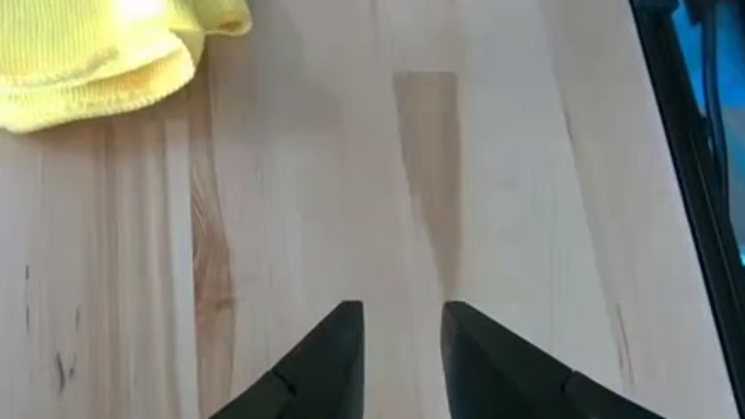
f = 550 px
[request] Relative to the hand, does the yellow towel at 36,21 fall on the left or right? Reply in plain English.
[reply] For alignment with the yellow towel at 36,21, the direction of travel is left.
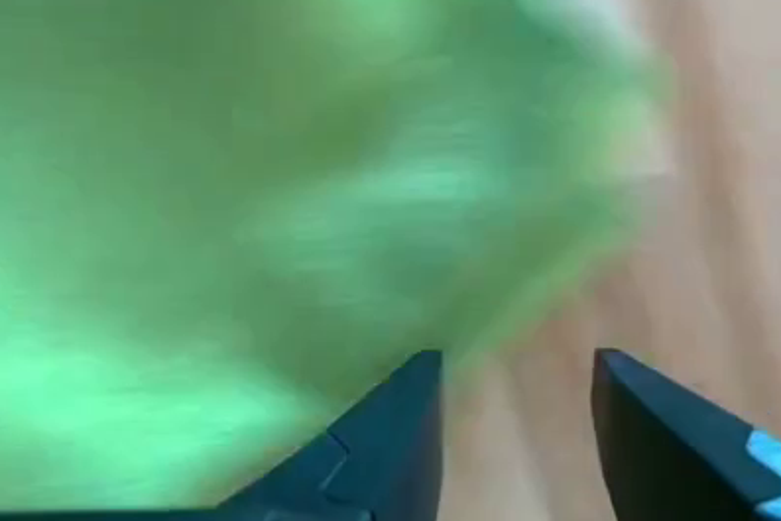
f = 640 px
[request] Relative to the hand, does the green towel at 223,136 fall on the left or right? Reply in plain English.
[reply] For alignment with the green towel at 223,136, the direction of travel is left.
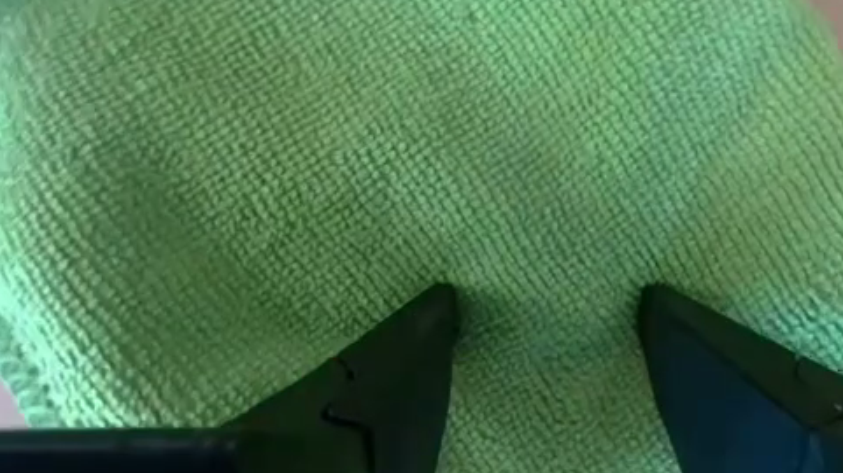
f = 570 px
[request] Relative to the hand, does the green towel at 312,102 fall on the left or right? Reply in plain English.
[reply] For alignment with the green towel at 312,102, the direction of travel is left.
